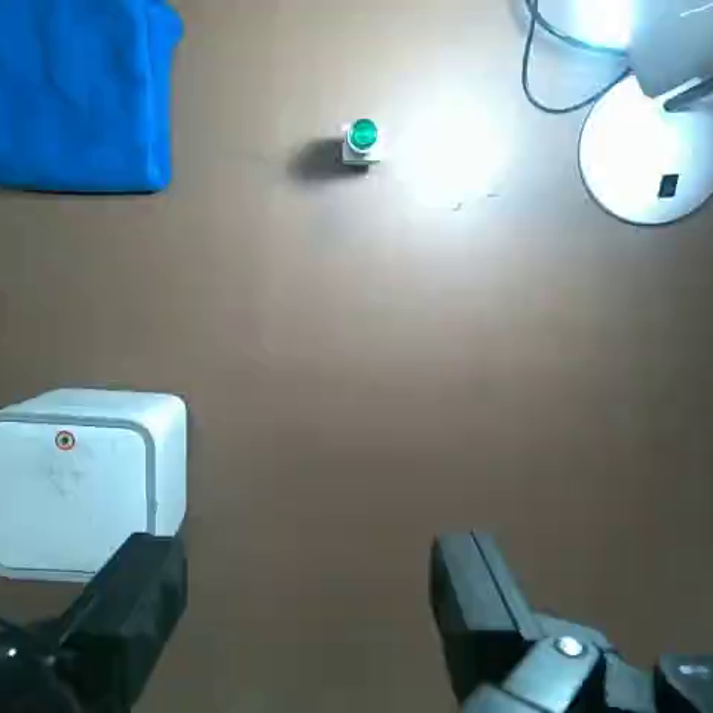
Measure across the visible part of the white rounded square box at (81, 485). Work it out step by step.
Physical span ≈ 17.2 cm
Edge pixels: (81, 389), (81, 580)
Span in pixels = 580 - 389 = 191 px
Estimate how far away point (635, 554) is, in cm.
61.3
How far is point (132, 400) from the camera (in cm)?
54.4
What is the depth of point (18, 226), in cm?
55.4
